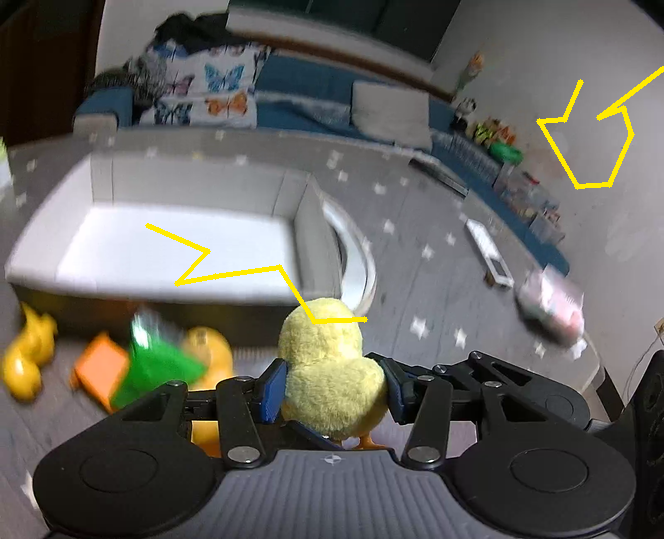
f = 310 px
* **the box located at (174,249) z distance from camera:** 0.29 m
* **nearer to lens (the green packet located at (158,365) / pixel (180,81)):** the green packet located at (158,365)
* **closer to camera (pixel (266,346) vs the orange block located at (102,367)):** the orange block located at (102,367)
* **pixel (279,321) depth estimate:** 0.23 m
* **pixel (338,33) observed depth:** 1.78 m
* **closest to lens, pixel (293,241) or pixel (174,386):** pixel (174,386)
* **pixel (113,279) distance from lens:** 0.24 m
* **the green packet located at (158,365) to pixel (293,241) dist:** 0.23 m
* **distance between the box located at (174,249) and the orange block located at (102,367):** 0.16 m
